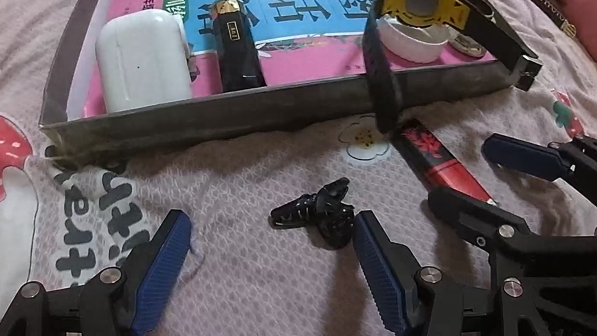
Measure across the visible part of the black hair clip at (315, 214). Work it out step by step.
Real size ~ 2.7 cm
Opposite edges: (306, 193), (330, 249)
Apparent size = sqrt((330 - 306)**2 + (249 - 193)**2) = 61 px
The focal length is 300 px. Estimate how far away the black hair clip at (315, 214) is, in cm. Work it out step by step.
Depth = focal length * real size / apparent size = 300 * 2.7 / 61 = 13.3 cm
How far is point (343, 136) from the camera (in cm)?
15.7
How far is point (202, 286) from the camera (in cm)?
11.2
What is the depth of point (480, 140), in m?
0.16
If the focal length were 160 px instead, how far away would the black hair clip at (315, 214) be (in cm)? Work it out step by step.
Depth = focal length * real size / apparent size = 160 * 2.7 / 61 = 7.1 cm
